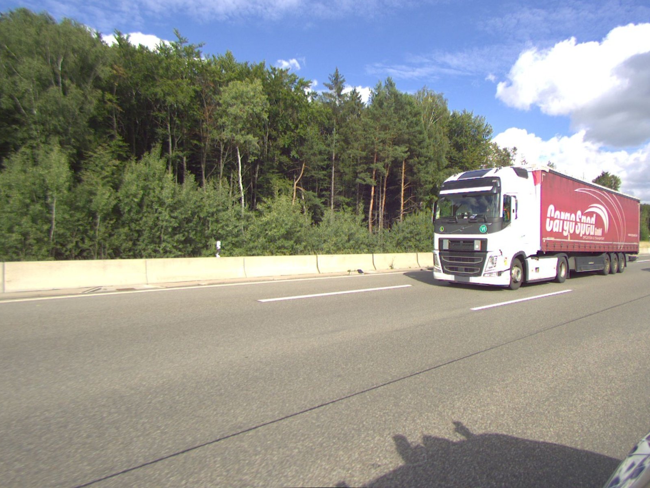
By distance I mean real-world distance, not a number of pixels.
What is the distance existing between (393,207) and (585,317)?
59534 millimetres

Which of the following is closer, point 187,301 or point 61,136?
point 187,301

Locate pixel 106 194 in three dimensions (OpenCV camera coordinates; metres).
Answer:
(-13.73, -2.96, 25.45)

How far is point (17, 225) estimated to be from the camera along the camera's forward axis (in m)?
23.7

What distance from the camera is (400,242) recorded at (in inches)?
1788

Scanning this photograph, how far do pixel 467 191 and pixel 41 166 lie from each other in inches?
1080

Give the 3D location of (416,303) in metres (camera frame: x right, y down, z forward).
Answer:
(2.14, 1.34, 9.38)

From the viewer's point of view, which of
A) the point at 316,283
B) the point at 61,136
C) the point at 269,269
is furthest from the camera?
the point at 61,136

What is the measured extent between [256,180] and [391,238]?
17434 millimetres

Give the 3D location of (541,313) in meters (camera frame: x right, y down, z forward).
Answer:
(4.44, 1.36, 8.23)

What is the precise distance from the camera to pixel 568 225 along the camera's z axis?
1502cm

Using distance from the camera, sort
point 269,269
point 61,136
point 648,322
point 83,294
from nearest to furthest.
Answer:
point 648,322, point 83,294, point 269,269, point 61,136

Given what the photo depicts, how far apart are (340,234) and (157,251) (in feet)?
56.2

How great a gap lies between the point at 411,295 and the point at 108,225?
2580cm

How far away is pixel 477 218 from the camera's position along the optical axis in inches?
492

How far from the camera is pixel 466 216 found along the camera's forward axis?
12.9 m

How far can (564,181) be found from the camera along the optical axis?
48.0 ft

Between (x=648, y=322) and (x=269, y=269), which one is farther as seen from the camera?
(x=269, y=269)

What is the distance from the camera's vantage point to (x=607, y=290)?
39.5ft

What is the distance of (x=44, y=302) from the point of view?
9.39m

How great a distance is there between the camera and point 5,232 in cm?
2271

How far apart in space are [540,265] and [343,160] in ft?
148

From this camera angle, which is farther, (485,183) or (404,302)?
(485,183)
